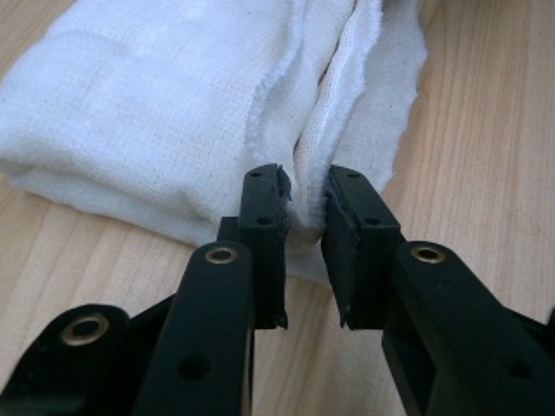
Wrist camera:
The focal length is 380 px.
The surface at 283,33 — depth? 13.3 cm.
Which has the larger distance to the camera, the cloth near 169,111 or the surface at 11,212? The surface at 11,212.
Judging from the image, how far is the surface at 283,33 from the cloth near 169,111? 5.3 cm.
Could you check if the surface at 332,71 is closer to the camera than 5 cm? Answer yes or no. No.
